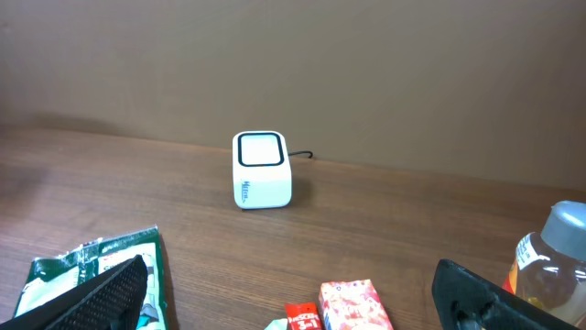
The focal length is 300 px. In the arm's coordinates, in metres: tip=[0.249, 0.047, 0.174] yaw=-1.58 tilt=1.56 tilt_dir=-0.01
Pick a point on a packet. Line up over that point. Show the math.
Packet: at (352, 311)
Going straight down, the gripper lands: below the image
Offset right in the image ≈ 0.062 m
Offset up in the image ≈ 0.119 m
Image right, in the arm's axes = (cos(yaw), sin(yaw)) = (cos(-1.58), sin(-1.58)) = (-0.009, -1.000)
Image up, in the arm's axes = (-sin(yaw), cos(yaw)) = (1.000, -0.009)
Move = offset right × image right + offset up × image up = 0.062 × (-0.009, -1.000) + 0.119 × (1.000, -0.009) = (0.118, -0.063) m
Target = tip + move = (0.249, 0.047) + (0.118, -0.063) = (0.367, -0.016) m
Distance to move = √(0.118² + (-0.063)²) = 0.134 m
Lined up before moving (within 0.02 m)? 0.134 ≥ 0.02, so no
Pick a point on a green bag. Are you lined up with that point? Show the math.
Green bag: at (58, 273)
Going straight down, the gripper lands: below the image
Offset right in the image ≈ -0.251 m
Offset up in the image ≈ 0.169 m
Image right, in the arm's axes = (cos(yaw), sin(yaw)) = (cos(-1.58), sin(-1.58)) = (-0.009, -1.000)
Image up, in the arm's axes = (-sin(yaw), cos(yaw)) = (1.000, -0.009)
Move = offset right × image right + offset up × image up = -0.251 × (-0.009, -1.000) + 0.169 × (1.000, -0.009) = (0.171, 0.249) m
Target = tip + move = (0.249, 0.047) + (0.171, 0.249) = (0.420, 0.296) m
Distance to move = √(0.171² + 0.249²) = 0.302 m
Lined up (within 0.02 m)? 0.302 ≥ 0.02, so no
